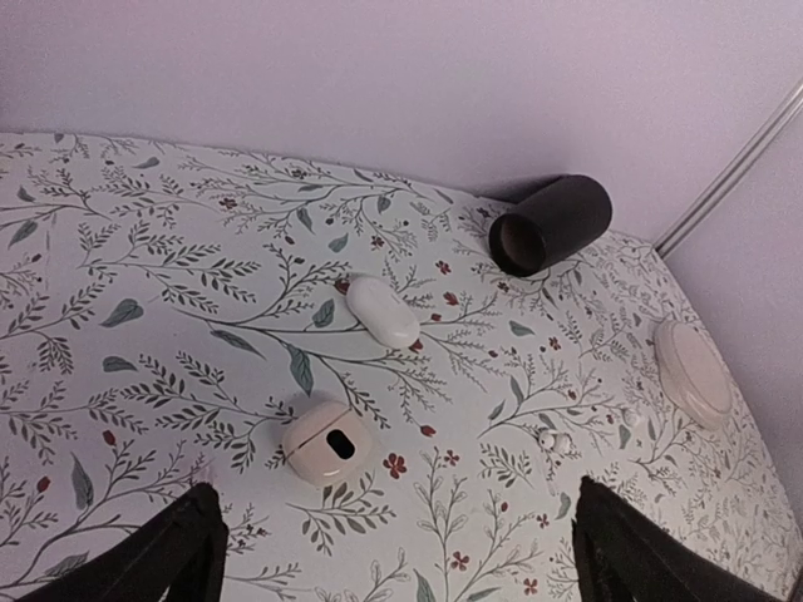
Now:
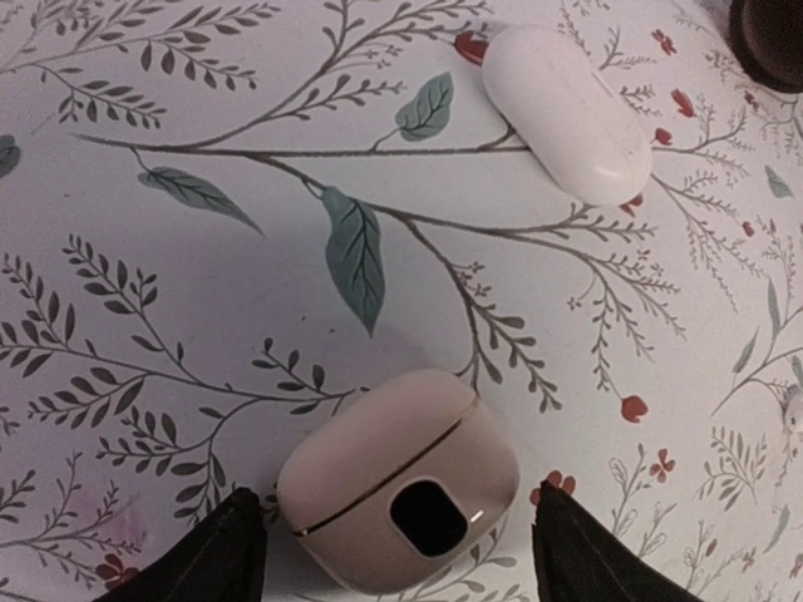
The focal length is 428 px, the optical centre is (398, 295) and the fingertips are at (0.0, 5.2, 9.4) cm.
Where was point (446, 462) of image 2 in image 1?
[344, 424]
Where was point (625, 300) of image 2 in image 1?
[415, 387]
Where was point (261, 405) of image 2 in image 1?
[269, 421]
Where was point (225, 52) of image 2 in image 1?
[239, 283]
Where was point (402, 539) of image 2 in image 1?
[331, 451]
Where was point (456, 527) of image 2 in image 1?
[350, 449]
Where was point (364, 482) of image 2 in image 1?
[316, 429]
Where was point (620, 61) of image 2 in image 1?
[414, 284]
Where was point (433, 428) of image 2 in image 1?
[339, 412]
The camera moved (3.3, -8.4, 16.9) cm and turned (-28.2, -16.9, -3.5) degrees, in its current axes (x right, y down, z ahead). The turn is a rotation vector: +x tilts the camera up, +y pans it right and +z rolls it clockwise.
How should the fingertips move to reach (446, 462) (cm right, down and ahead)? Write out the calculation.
Same point in image 1: (344, 424)
Lens distortion: small
Corrected for the turn = (344, 424) rotated by (28.2, 16.9, 3.5) degrees = (472, 208)
Disparity in y = 208 − 462 = -254 px
Pixels from centre = 208 − 295 = -87 px
Depth = (focal length × move down − pixels from centre × move ahead) ÷ disparity = (428 × (-8.4) − (-87) × 16.9) ÷ (-254) = (-3595.2 − (-1470.3)) ÷ (-254) = -2124.9 ÷ (-254) = 8.4 cm
Right of the camera ≈ 1.0 cm
Down from the camera ≈ 3.5 cm
Offset = (right, down, depth) − fingertips = (1.0, 3.5, 8.4) − (0.0, 5.2, 9.4) = (1.0, -1.7, -1.0) cm
Between the fingers? no
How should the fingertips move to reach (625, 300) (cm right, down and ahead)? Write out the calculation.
Same point in image 1: (415, 387)
Lens distortion: noticeable, but triangulation still works here
Corrected for the turn = (415, 387) rotated by (28.2, 16.9, 3.5) degrees = (552, 174)
Disparity in y = 174 − 300 = -126 px
Pixels from centre = 174 − 295 = -121 px
Depth = (focal length × move down − pixels from centre × move ahead) ÷ disparity = (428 × (-8.4) − (-121) × 16.9) ÷ (-126) = (-3595.2 − (-2044.9)) ÷ (-126) = -1550.3 ÷ (-126) = 12.3 cm
Right of the camera ≈ 7.2 cm
Down from the camera ≈ 0.2 cm
Offset = (right, down, depth) − fingertips = (7.2, 0.2, 12.3) − (0.0, 5.2, 9.4) = (7.2, -5.0, 2.9) cm
Between the fingers? no
